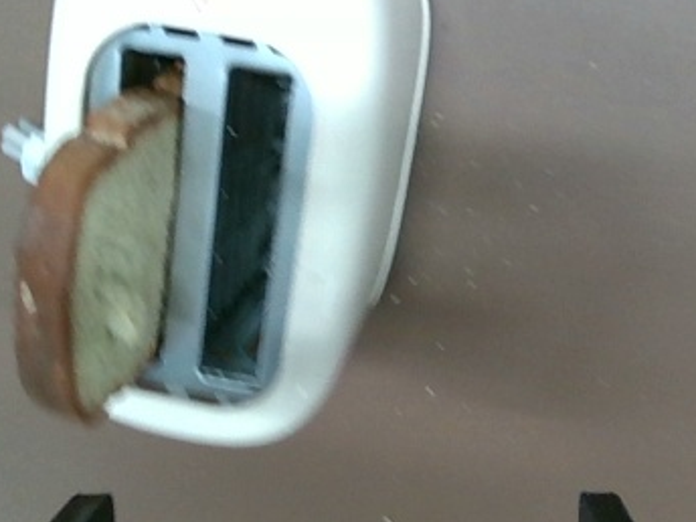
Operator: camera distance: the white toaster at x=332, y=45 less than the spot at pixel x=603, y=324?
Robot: yep
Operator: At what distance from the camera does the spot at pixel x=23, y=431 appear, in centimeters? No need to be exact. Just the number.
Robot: 55
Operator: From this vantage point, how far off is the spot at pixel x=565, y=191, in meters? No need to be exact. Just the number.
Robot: 0.44
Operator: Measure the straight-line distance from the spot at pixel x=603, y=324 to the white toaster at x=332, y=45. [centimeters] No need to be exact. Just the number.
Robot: 27
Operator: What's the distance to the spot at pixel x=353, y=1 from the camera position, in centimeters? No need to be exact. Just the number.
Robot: 27
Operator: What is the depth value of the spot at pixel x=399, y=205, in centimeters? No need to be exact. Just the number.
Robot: 43
